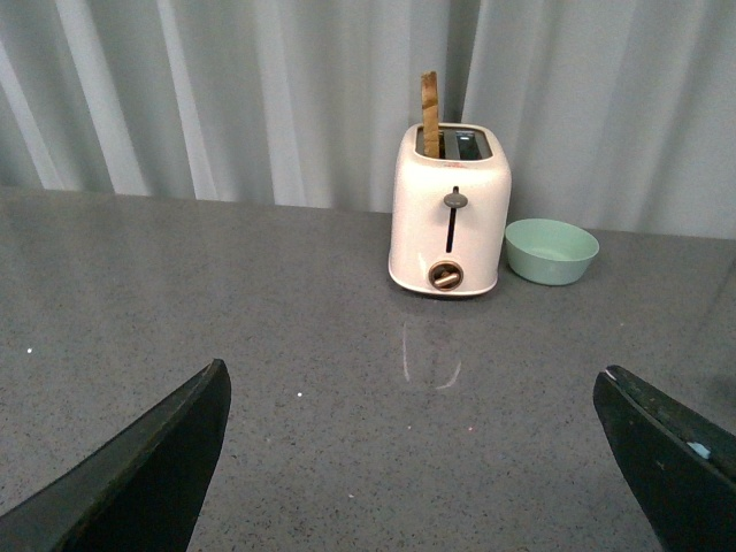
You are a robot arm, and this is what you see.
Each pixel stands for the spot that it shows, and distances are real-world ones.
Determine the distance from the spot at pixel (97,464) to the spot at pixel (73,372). approximately 0.460 metres
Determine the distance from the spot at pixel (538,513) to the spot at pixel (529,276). approximately 0.330 metres
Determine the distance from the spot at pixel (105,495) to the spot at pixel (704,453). approximately 0.089 metres
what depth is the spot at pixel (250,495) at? approximately 0.338 metres
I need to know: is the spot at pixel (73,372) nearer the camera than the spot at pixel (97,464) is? nope
